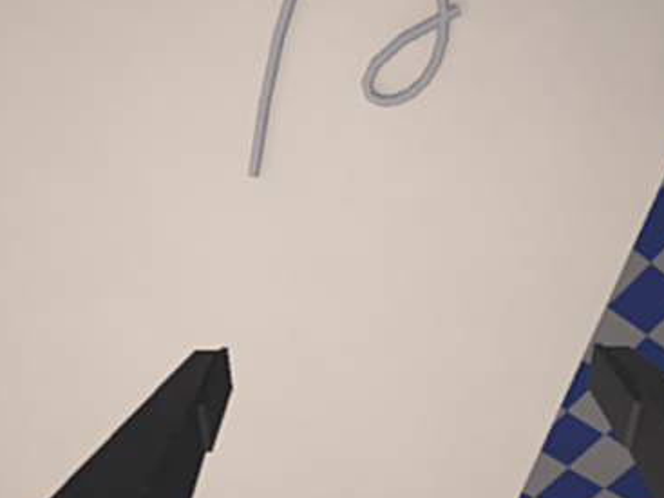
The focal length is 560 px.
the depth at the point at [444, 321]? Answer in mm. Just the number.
334
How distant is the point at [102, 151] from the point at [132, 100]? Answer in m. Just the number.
0.033
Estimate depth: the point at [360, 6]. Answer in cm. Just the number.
26.7
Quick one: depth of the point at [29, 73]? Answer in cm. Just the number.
28.8
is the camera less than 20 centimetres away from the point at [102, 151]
no
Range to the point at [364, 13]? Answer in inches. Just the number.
10.5
